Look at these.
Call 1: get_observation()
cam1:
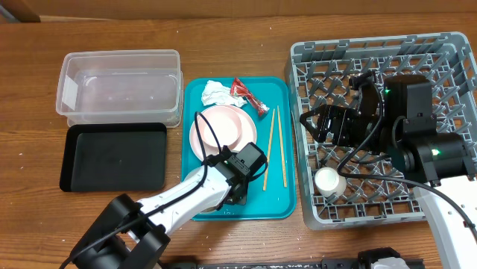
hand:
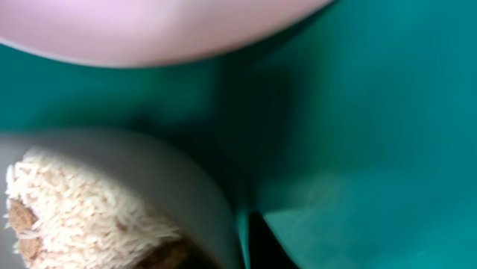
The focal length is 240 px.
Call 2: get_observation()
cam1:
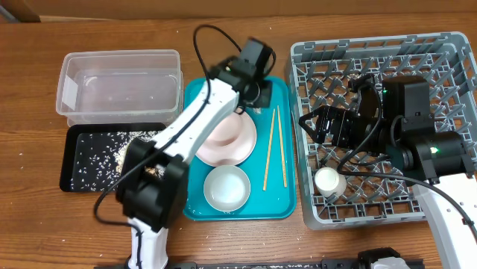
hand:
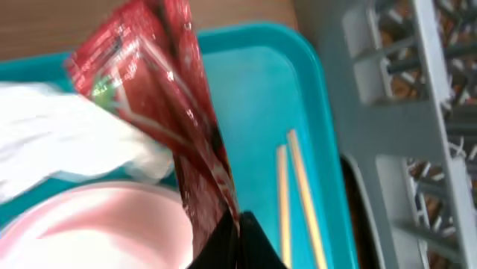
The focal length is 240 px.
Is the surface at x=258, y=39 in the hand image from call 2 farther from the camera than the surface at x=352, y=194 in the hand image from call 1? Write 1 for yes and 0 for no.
1
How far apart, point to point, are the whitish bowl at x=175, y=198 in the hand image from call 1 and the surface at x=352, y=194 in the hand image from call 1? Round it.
0.07 m
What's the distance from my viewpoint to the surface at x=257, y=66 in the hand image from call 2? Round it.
0.21 m
